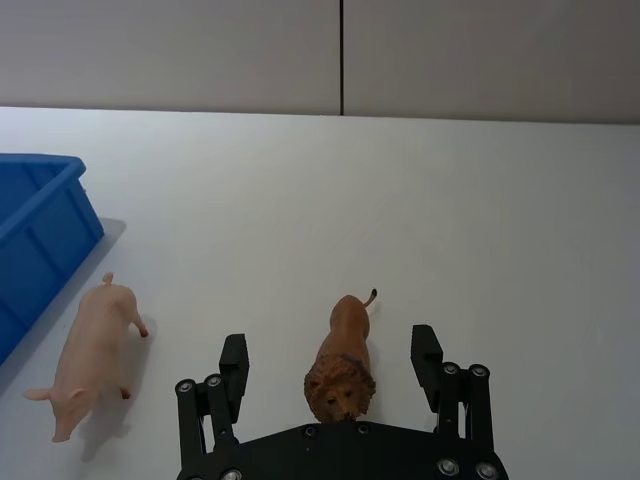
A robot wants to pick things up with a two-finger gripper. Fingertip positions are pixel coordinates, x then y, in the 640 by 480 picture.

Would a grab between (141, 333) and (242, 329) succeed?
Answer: No

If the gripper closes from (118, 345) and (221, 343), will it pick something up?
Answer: No

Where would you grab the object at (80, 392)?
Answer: [[45, 363], [166, 348]]

